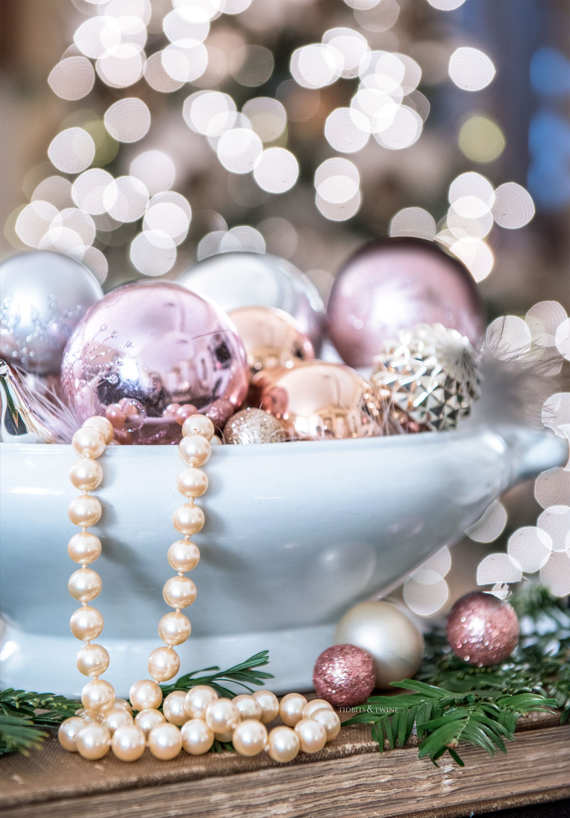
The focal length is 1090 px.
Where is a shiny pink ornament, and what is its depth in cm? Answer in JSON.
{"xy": [153, 361], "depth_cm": 36.5}
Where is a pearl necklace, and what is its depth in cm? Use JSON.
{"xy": [173, 631], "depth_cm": 33.2}
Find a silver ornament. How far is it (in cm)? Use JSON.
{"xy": [259, 287], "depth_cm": 49.9}
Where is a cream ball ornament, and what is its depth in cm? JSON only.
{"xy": [383, 639], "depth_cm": 36.2}
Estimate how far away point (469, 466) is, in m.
0.37
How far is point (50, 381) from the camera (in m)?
0.42
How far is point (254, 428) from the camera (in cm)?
37.4
